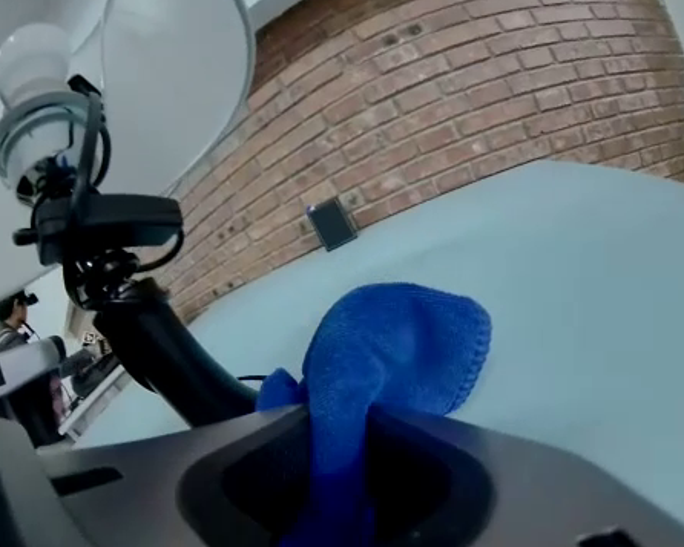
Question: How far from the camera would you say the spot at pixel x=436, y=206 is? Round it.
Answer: 54 cm

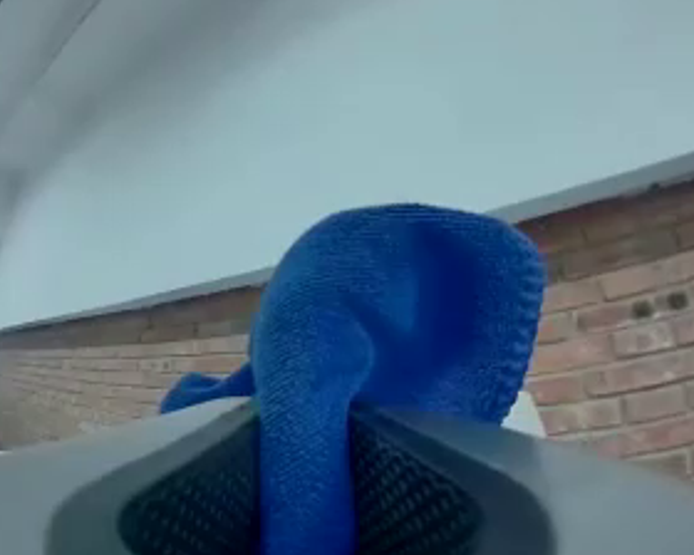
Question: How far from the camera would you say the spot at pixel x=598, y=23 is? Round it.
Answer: 65 cm

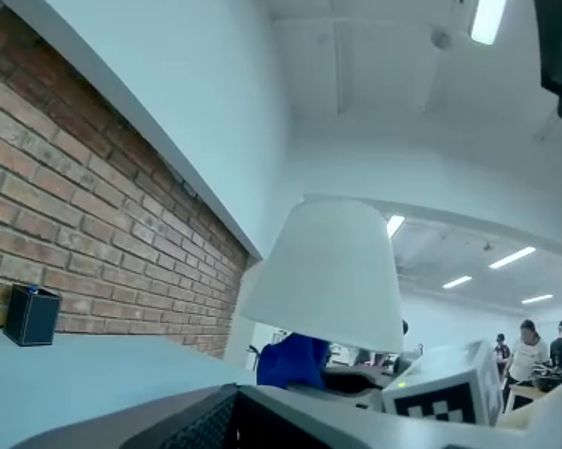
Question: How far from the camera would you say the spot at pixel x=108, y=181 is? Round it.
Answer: 58 cm

